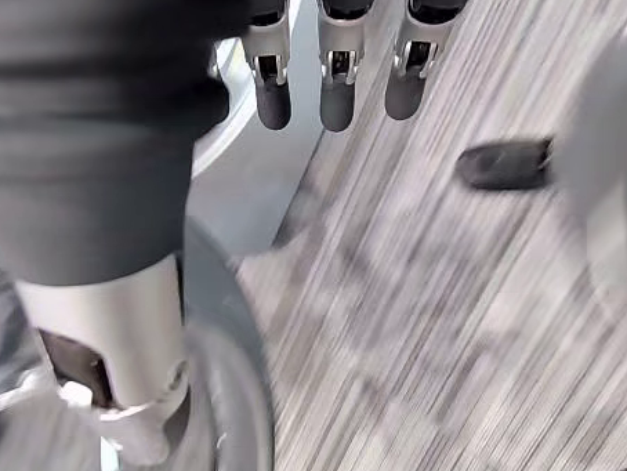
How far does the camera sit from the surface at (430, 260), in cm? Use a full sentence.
The surface at (430, 260) appears at a camera distance of 60.6 cm.
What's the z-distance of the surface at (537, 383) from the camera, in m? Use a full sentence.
The camera is separated from the surface at (537, 383) by 0.564 m.
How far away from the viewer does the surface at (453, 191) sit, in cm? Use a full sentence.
The surface at (453, 191) appears at a camera distance of 59.0 cm.
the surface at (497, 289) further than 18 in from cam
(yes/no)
Yes.
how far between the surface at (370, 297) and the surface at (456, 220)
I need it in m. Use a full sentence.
Measured in 3D, the distance from the surface at (370, 297) to the surface at (456, 220) is 0.164 m.
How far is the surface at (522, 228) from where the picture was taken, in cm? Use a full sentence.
The camera sees the surface at (522, 228) at a depth of 55.7 cm.
